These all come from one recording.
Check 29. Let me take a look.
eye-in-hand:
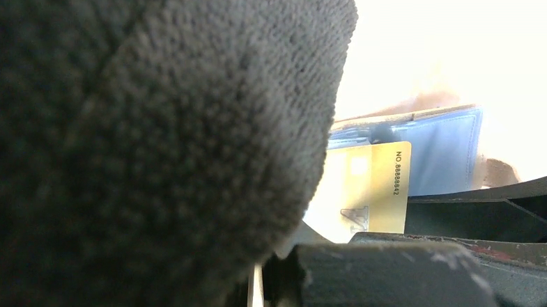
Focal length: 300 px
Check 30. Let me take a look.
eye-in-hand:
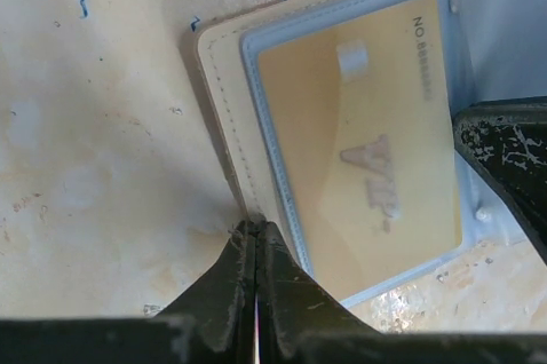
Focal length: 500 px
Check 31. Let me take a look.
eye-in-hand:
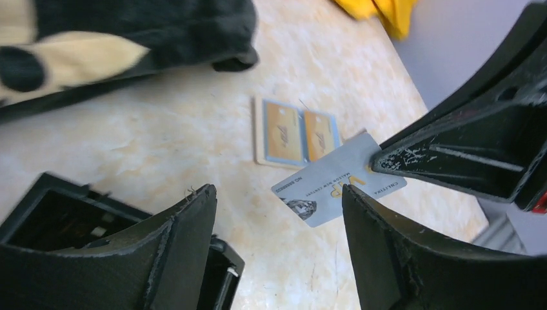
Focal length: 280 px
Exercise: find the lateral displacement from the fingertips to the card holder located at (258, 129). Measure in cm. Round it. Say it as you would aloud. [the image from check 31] Left: three centimetres
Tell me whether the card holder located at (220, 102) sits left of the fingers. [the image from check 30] Yes
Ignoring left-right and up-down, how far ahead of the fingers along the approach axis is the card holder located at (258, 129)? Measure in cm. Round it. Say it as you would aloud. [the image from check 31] Nineteen centimetres
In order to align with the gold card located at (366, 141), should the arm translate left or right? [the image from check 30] Right
